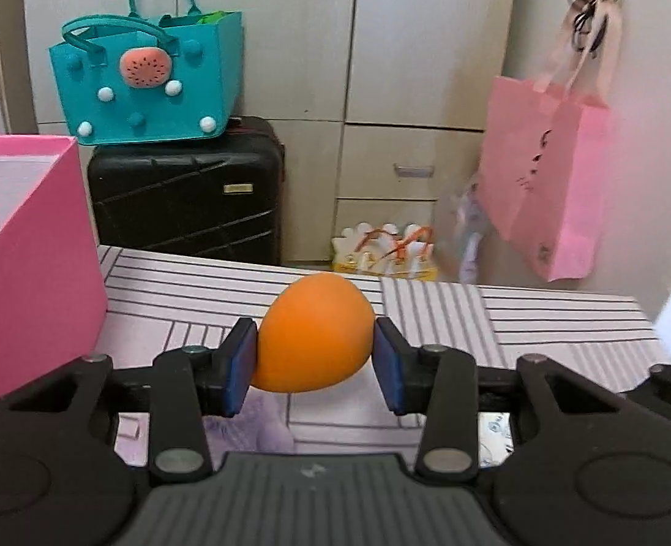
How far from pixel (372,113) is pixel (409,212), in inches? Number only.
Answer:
10.9
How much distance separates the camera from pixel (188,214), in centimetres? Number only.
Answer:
76.7
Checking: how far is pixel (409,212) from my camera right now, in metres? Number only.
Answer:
1.103
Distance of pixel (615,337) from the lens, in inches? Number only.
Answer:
11.2
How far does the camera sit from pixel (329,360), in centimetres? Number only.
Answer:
14.7
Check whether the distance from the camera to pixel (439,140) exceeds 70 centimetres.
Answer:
yes
